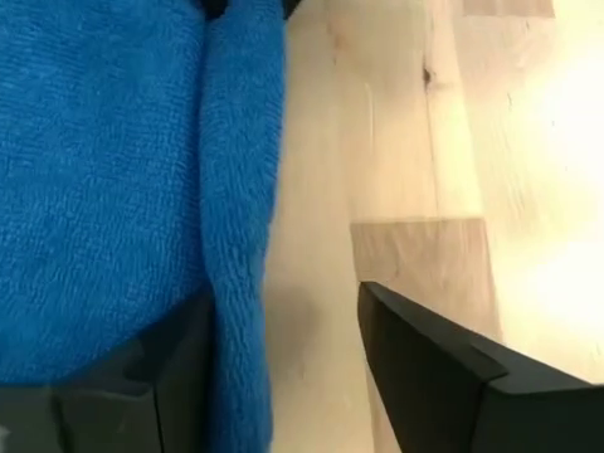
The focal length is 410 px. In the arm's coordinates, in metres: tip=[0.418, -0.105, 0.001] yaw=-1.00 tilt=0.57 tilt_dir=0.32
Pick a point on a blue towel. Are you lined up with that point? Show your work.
Blue towel: pixel (62, 123)
Spot straight below the gripper: (281, 302)
Error right in the image ≈ -0.063 m
Error up in the image ≈ 0.050 m
Image right, in the arm's axes = (cos(yaw), sin(yaw)) = (cos(-1.00), sin(-1.00)) = (0.540, -0.841)
Image up, in the arm's axes = (-sin(yaw), cos(yaw)) = (0.841, 0.540)
Move = error right · image right + error up · image up = -0.063 · (0.540, -0.841) + 0.050 · (0.841, 0.540) = (0.008, 0.080) m
New position = tip + move = (0.418, -0.105) + (0.008, 0.080) = (0.426, -0.025) m
Length of the move = √(0.008² + 0.080²) = 0.080 m
Lined up (within 0.02 m)? 0.080 ≥ 0.02, so no
